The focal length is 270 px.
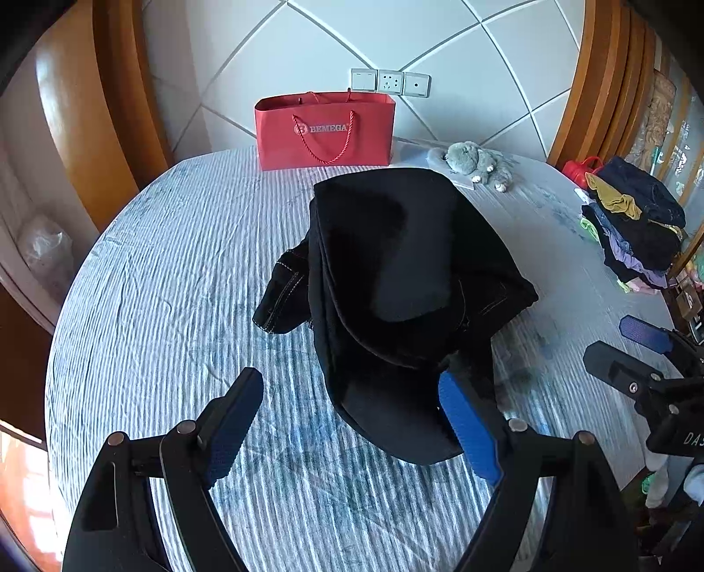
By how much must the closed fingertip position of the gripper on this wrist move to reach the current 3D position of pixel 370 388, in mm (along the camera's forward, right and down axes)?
(77, 18, 37)

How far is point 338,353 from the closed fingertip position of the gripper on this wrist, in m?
0.083

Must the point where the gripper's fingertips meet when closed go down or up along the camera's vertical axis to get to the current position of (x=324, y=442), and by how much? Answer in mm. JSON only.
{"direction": "down", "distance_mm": 106}

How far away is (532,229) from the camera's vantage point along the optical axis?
0.437 m

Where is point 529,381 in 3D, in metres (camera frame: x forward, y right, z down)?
(0.269, 0.222, 0.101)

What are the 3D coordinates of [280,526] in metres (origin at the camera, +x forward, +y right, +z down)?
(0.186, -0.065, 0.219)

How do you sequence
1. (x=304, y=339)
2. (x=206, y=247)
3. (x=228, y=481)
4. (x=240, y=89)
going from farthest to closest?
(x=240, y=89), (x=206, y=247), (x=304, y=339), (x=228, y=481)

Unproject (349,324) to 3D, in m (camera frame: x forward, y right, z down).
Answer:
(0.199, 0.000, 0.018)

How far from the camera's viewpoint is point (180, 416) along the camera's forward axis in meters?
0.241

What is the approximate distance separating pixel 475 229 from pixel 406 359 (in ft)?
0.712

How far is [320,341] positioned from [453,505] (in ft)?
0.702

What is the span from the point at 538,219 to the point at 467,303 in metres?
0.376

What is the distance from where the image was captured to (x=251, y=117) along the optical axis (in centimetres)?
69.0

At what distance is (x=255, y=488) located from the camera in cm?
20.7

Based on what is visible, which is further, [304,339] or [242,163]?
[242,163]

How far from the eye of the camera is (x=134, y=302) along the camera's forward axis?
32.5 cm

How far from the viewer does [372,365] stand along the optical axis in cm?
21.4

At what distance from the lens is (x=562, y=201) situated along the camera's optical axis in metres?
0.524

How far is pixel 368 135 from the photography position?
0.464 meters

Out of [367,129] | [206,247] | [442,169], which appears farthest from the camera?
[442,169]

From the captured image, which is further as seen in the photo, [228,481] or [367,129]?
[367,129]

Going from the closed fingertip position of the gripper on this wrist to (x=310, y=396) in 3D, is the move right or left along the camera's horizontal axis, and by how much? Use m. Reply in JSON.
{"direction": "left", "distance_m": 0.039}

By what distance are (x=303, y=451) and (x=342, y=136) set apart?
0.518 meters

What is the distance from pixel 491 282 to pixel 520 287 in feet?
0.170

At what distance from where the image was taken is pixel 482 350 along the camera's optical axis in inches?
10.48

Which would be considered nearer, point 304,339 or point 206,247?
point 304,339

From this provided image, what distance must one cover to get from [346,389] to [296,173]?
45.7cm
